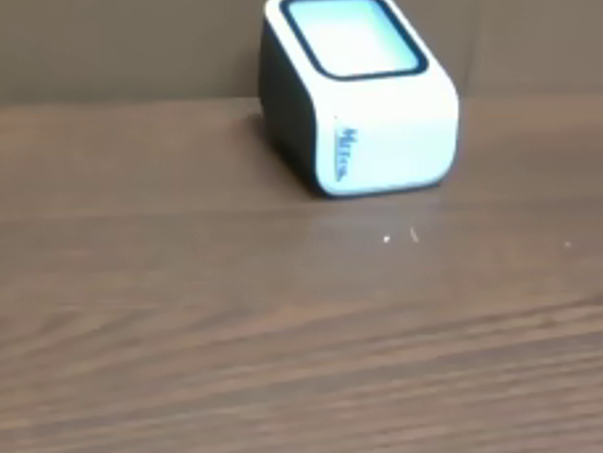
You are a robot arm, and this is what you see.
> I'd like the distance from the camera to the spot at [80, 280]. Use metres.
Around 0.408 m.
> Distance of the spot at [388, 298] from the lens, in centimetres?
Looks like 42.8 cm.
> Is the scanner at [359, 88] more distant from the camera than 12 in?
Yes.
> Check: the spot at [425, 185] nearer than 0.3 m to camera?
No.
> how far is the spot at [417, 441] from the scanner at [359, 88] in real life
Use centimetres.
About 21.5 cm.
